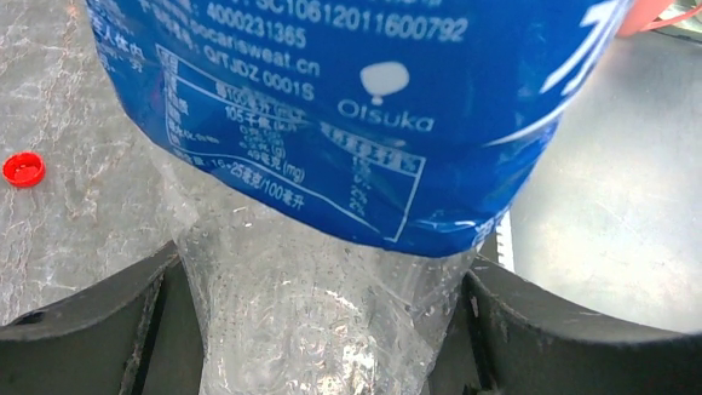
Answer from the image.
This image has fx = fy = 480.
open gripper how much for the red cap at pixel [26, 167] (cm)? It's about 3.3 cm across.
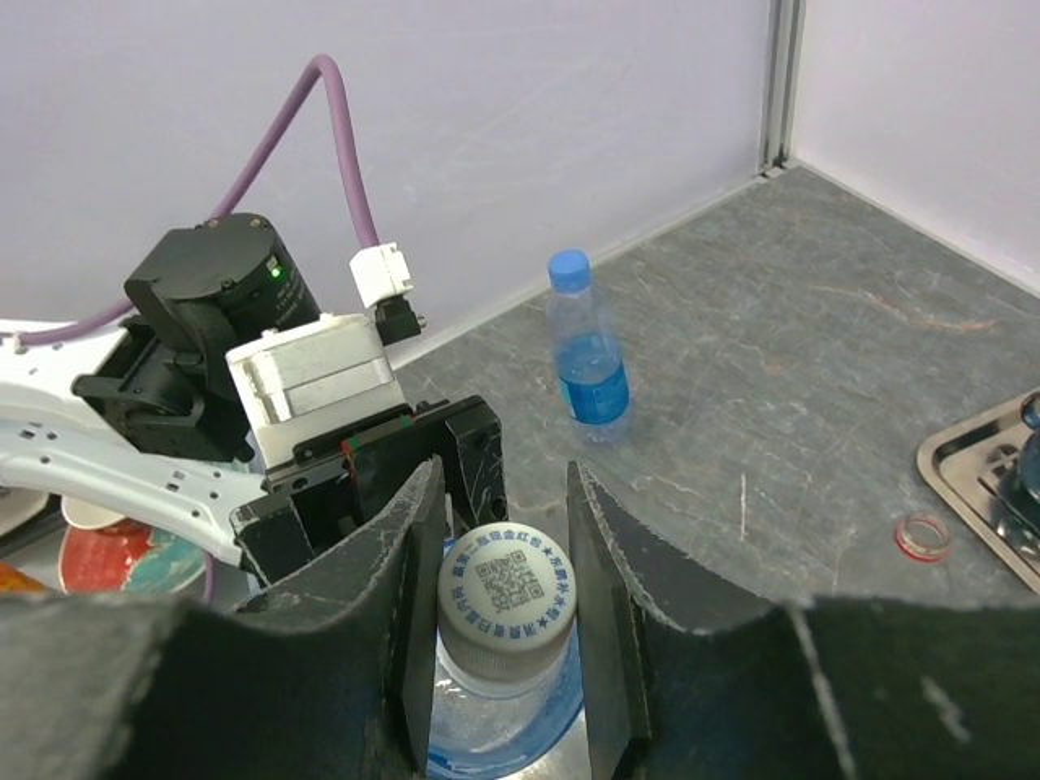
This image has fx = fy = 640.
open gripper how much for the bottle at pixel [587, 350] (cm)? It's about 5.6 cm across.
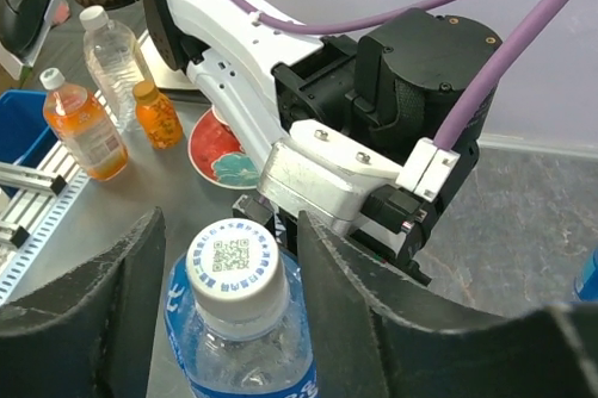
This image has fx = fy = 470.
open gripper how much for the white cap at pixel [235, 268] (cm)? It's about 2.8 cm across.
